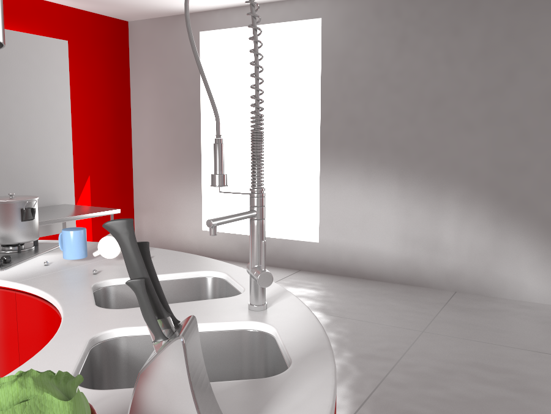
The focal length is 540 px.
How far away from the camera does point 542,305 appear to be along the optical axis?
14.1 feet

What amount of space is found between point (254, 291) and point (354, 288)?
138 inches

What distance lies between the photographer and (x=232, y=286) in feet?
5.55

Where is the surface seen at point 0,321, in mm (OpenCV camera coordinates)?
(-854, 356, 1696)

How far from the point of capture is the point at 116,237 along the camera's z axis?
2.44 ft

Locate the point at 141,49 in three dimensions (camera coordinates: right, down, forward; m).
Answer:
(-1.51, -1.76, 6.09)

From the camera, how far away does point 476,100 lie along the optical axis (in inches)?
174

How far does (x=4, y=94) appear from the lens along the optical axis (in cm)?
458

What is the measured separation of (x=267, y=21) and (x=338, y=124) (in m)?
1.25

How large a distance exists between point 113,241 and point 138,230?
4.68 meters

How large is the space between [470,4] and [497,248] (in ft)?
6.52

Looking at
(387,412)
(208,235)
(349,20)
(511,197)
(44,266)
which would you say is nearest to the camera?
(44,266)

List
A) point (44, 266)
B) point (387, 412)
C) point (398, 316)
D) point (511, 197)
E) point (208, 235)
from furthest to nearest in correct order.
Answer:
point (208, 235)
point (511, 197)
point (398, 316)
point (387, 412)
point (44, 266)

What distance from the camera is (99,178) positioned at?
592 cm

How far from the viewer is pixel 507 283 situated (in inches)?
175

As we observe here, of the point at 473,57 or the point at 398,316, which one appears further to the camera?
the point at 473,57

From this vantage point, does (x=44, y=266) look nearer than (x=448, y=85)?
Yes

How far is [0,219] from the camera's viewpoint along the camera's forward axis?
2.01 m

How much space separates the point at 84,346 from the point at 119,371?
0.50 ft

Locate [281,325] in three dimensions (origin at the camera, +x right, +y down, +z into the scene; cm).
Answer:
(2, 28, 128)

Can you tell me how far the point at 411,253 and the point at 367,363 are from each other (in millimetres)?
1831

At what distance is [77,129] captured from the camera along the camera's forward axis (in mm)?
5624

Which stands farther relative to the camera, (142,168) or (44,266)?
(142,168)
